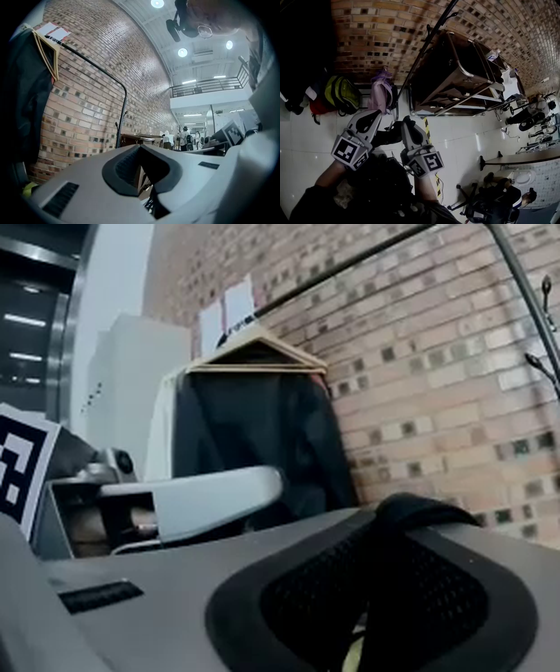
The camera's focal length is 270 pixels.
which farther the dark coat at pixel x=247, y=426 vs pixel x=187, y=269 ... Pixel x=187, y=269.
distance from camera to pixel x=155, y=244 ... 217.9 cm.
depth reading for pixel x=135, y=329 ... 138.6 cm.
greater camera distance (pixel x=287, y=351, pixel x=524, y=253) ... Pixel x=287, y=351.
pixel x=327, y=337 z-depth ... 91.3 cm.
